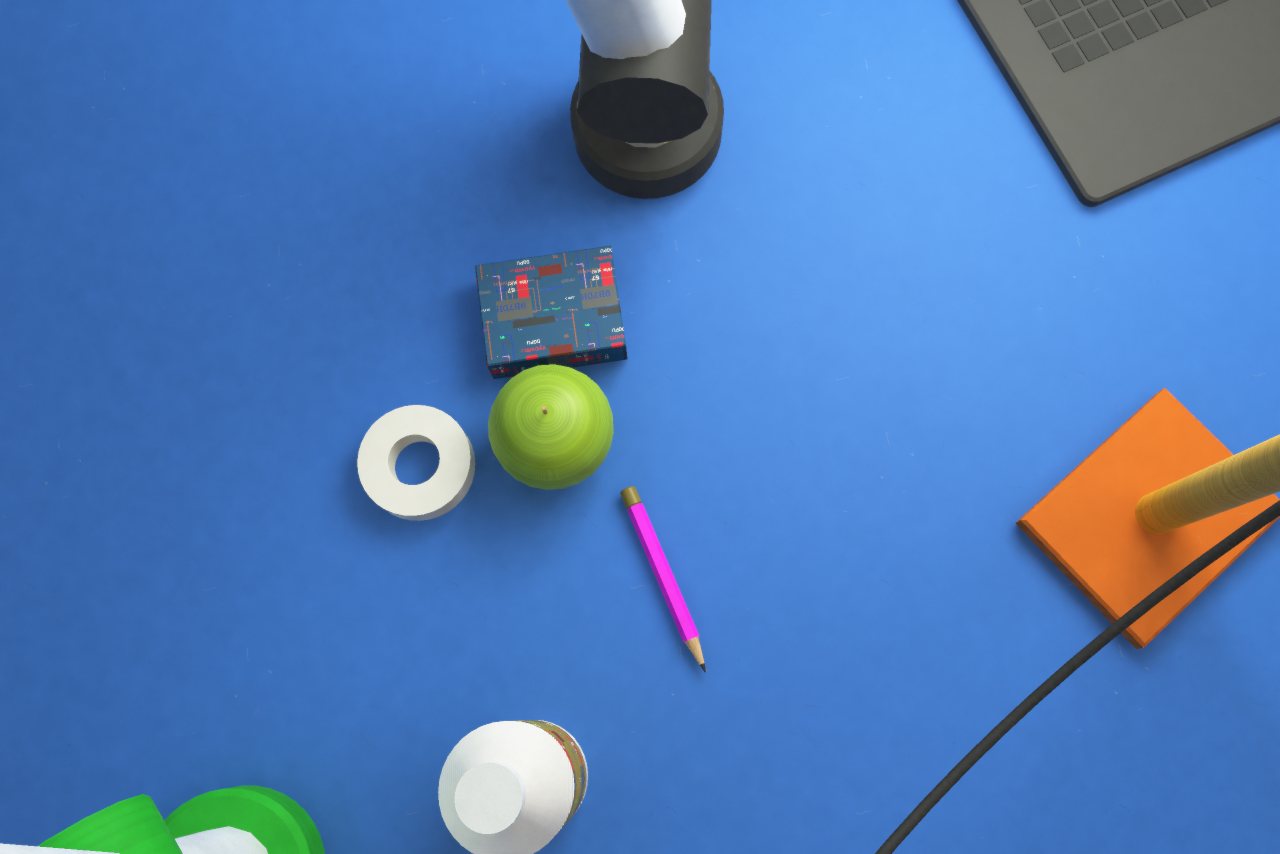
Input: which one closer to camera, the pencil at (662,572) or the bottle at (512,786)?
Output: the bottle
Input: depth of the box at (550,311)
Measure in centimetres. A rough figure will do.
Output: about 72 centimeters
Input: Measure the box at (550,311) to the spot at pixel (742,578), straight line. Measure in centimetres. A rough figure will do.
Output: about 20 centimeters
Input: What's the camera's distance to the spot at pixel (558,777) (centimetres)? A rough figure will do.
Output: about 55 centimeters
